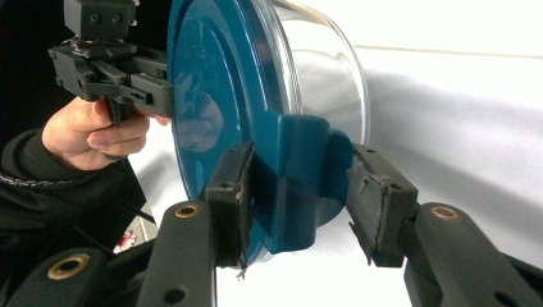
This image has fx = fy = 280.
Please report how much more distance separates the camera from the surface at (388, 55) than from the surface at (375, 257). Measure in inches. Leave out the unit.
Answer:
5.7
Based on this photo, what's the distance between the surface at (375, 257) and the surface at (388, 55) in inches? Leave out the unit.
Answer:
7.6
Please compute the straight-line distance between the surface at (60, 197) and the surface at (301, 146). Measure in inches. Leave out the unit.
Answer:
14.5
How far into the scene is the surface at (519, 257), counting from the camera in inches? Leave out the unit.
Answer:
4.9
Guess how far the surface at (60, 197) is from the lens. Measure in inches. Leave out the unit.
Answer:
13.2
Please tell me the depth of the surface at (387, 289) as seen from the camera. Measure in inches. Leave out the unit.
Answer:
6.0
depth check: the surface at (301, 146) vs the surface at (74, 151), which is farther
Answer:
surface at (74, 151)
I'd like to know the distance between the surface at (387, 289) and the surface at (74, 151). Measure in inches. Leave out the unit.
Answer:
12.4
